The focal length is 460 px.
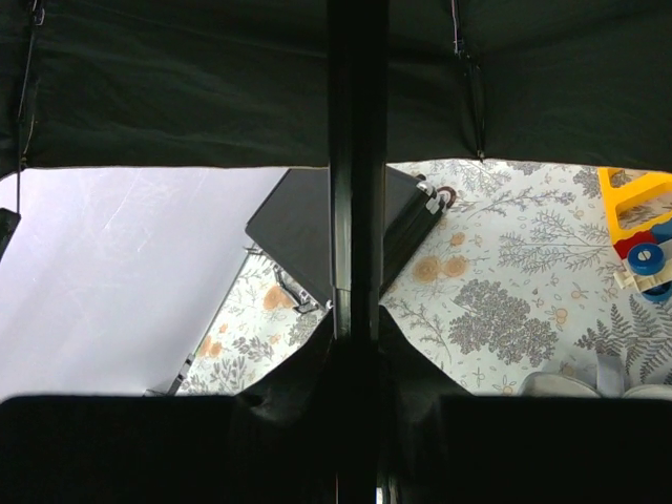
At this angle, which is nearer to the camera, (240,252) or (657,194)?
(657,194)

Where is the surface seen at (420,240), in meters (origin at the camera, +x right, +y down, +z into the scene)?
(0.113, -0.014, 0.597)

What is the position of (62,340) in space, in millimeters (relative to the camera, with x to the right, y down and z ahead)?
(-439, 143, 747)

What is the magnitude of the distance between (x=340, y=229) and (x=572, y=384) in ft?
1.34

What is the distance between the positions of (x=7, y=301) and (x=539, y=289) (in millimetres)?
734

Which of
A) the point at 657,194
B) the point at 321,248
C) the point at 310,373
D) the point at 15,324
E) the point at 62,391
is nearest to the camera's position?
the point at 310,373

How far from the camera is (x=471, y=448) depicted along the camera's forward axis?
0.101ft

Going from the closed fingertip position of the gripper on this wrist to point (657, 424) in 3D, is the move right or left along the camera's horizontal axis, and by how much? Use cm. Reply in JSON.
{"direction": "right", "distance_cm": 1.7}

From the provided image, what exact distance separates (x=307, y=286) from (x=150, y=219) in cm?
35.9

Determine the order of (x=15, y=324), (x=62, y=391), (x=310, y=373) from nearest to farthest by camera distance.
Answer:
1. (x=310, y=373)
2. (x=15, y=324)
3. (x=62, y=391)

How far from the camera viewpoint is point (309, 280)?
24.07 inches

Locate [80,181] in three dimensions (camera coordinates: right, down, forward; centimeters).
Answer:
(-39.7, -11.0, 72.5)

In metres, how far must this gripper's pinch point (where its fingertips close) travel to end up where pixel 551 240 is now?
0.42

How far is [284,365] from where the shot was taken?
0.09 meters

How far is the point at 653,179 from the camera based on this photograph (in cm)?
43.1

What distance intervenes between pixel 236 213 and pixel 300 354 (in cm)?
84.1

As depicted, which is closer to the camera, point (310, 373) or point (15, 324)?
point (310, 373)

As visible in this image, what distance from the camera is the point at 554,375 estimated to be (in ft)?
1.39

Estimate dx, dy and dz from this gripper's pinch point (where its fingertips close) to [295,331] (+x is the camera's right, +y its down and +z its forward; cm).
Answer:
(-6.6, 9.8, 53.0)

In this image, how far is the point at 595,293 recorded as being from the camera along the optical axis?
436 mm

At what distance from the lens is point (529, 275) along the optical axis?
0.49 m

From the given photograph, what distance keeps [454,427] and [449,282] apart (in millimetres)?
535

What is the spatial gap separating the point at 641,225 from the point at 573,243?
0.244 feet

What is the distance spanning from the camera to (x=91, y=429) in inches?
1.32

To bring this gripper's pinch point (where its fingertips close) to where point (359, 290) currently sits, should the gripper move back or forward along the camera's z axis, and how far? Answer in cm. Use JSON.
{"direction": "back", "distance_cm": 5.3}

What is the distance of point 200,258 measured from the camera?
2.876ft

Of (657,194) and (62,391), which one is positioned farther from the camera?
(62,391)
